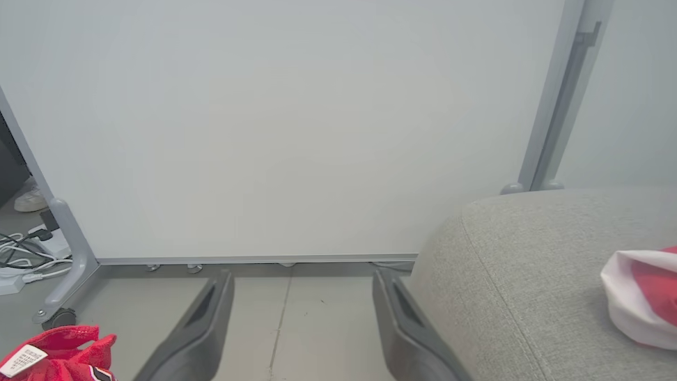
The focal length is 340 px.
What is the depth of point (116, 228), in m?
0.75
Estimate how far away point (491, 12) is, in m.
0.49
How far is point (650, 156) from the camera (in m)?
0.58
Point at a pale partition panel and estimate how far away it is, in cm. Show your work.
Location: (270, 110)
Edges: (14, 114), (534, 114)
Size in the image = 534 - 14 = 520 px
Real size ~ 91.8 cm
Distance from the camera = focal length * real size / size in the image = 340 * 91.8 / 520 = 60.0 cm
